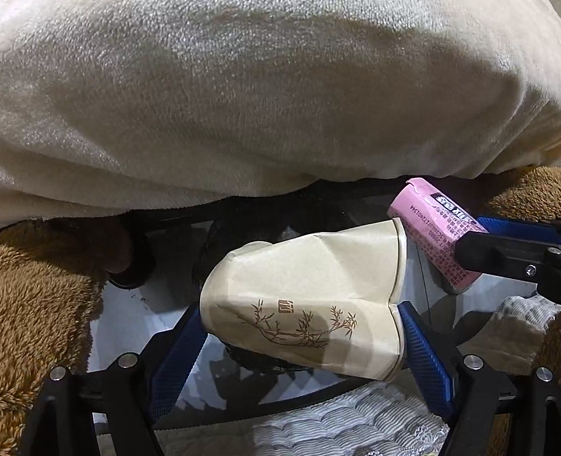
What's the camera depth reading for the spot at <113, 174>? In meters, please. A rough figure will do. Leave out the unit. 0.11
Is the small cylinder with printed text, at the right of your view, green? Pink
Would you say the spot at <137, 379> or the point at pixel <257, 70> is farther from the camera? point at pixel <257, 70>
Where along the depth axis is the crushed beige paper cup at pixel <301, 301>, counting from the camera? In meters, please. A rough figure will do. Leave out the unit. 0.10
What depth does the camera see the spot at <77, 147> at? In meters, please. A rough figure will do. Leave out the unit. 0.09
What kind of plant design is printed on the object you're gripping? Bamboo
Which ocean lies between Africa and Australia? The Indian Ocean
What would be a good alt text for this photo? A robot gripper holds a crumpled paper cup, with soft fabrics and a second, printed item nearby.
